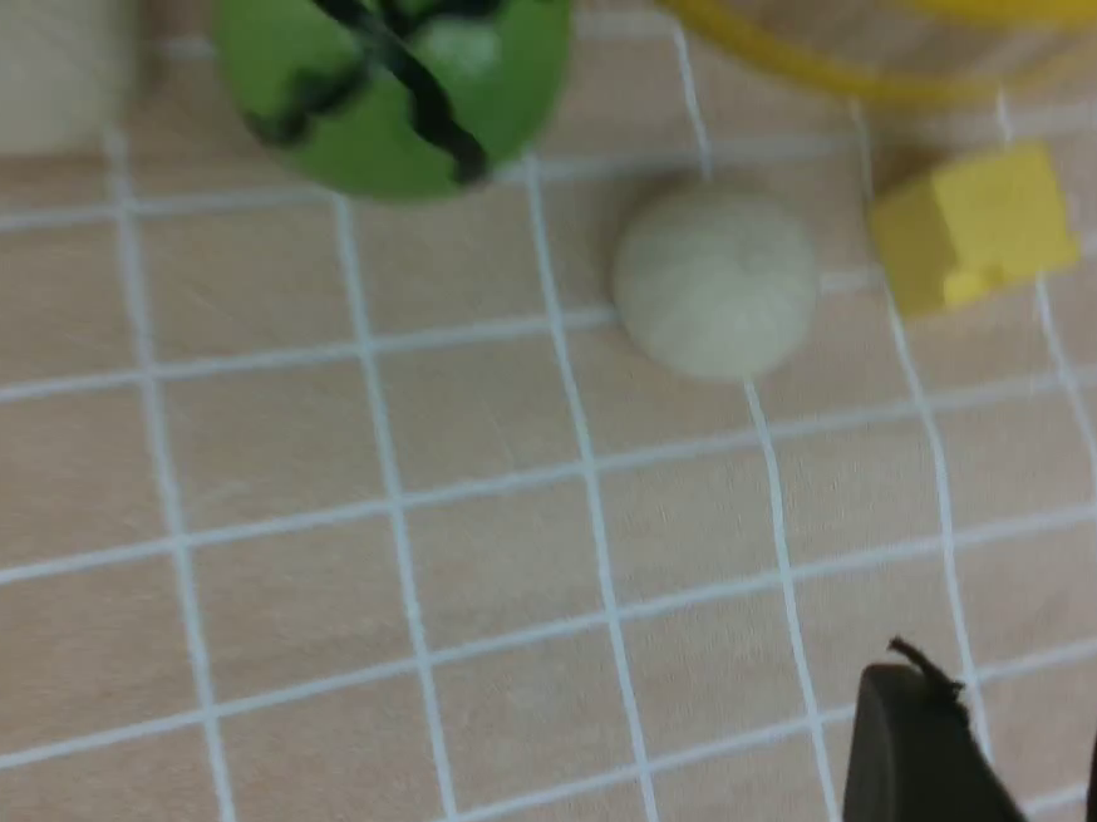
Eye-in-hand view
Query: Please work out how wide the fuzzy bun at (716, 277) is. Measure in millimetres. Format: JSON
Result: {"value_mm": 50}
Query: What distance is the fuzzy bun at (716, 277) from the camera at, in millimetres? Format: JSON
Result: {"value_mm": 263}
